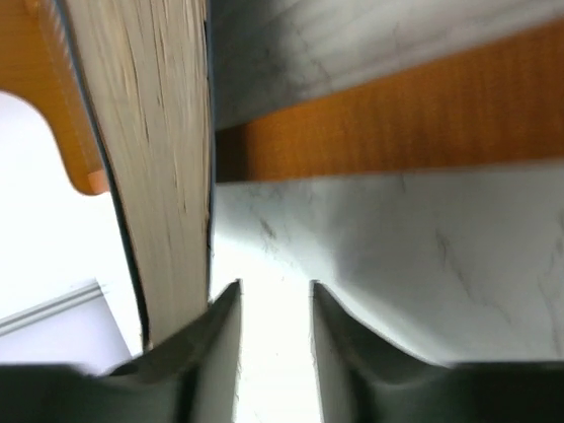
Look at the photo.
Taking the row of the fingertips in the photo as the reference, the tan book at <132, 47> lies above it.
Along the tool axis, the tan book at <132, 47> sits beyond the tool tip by 1.7cm.
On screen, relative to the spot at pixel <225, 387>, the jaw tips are higher.
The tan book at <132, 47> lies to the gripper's left.
